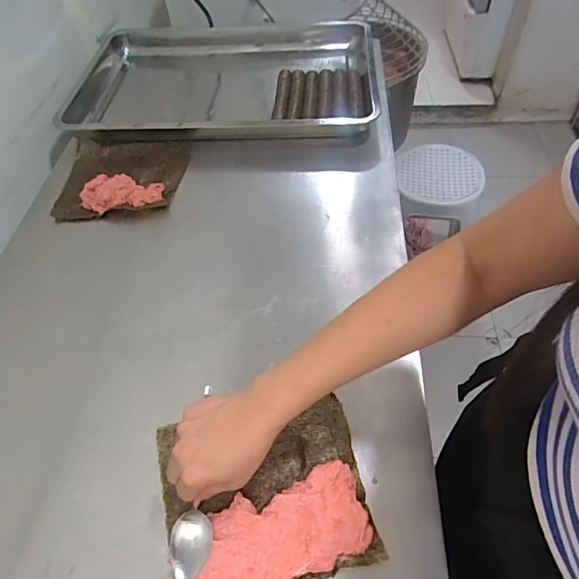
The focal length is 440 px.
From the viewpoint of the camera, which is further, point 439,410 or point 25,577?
point 439,410

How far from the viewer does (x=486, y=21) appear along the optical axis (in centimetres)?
186.2

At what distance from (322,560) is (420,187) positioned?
103.6 centimetres

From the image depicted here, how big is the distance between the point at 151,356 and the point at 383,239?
0.360 m

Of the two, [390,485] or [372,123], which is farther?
[372,123]

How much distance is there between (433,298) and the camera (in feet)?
1.131

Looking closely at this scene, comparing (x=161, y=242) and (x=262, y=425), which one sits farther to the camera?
(x=161, y=242)

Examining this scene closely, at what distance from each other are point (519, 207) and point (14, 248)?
69.9 centimetres

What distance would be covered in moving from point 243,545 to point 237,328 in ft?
0.795

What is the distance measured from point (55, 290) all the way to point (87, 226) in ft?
0.425

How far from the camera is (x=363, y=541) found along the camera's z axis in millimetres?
399

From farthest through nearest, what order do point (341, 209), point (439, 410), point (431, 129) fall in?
point (431, 129)
point (439, 410)
point (341, 209)

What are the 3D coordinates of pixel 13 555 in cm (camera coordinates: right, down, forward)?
(-26.2, 25.2, 41.3)

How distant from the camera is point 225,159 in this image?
0.779 m

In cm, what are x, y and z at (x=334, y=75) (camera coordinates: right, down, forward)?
(8.9, -42.5, 86.7)

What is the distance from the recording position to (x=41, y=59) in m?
0.822

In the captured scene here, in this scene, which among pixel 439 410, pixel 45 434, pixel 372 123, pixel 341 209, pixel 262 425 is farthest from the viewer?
pixel 439 410

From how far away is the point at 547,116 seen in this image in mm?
1991

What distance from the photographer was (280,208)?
67.8cm

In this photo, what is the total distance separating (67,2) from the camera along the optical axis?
88.9 cm

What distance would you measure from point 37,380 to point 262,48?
0.846 metres

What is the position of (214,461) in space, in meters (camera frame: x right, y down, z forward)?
(-0.061, 0.138, 0.351)

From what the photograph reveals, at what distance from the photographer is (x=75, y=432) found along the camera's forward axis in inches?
19.60
